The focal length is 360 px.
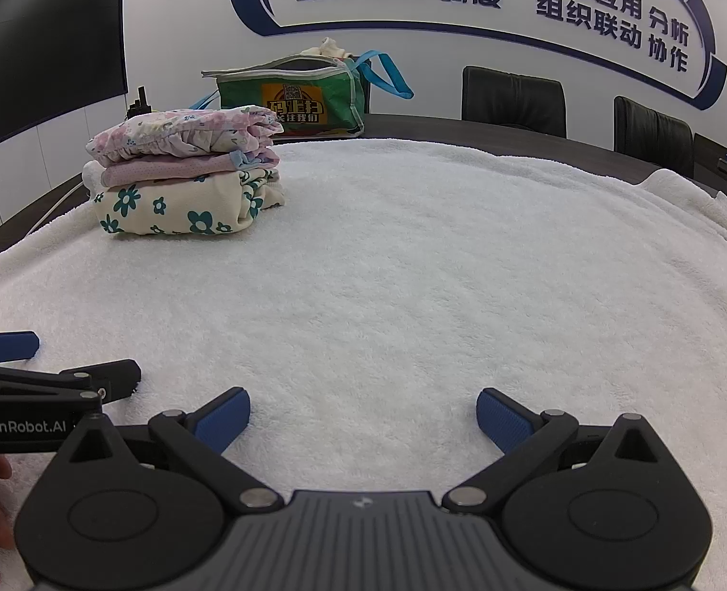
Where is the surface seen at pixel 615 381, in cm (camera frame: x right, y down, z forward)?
(13.6, 4.5, 15.2)

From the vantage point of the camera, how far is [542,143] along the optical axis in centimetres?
67.3

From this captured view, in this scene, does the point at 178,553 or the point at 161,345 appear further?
the point at 161,345

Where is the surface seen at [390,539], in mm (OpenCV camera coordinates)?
(4, 35, 43)

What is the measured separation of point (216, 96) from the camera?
603 mm

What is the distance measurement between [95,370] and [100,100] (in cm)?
247.1

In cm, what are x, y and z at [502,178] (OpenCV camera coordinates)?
(17.5, -14.9, 40.7)

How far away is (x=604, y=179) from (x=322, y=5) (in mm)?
2359

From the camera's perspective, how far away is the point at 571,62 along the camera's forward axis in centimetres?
175.8

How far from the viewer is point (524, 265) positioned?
242 millimetres

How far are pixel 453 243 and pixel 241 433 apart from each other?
203 mm

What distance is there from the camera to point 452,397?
15.2 cm

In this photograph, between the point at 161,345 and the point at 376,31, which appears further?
the point at 376,31

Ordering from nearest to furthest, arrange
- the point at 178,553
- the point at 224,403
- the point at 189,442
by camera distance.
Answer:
the point at 178,553 < the point at 189,442 < the point at 224,403

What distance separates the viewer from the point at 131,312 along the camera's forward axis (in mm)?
199

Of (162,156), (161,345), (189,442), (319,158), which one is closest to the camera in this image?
(189,442)

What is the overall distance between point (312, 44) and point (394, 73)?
6.310 ft

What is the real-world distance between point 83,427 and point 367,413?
0.112 m

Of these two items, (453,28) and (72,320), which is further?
(453,28)

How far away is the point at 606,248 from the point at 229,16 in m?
2.826

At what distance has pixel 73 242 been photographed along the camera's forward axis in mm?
290

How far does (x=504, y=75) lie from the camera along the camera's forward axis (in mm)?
1275

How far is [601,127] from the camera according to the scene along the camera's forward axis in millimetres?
1973
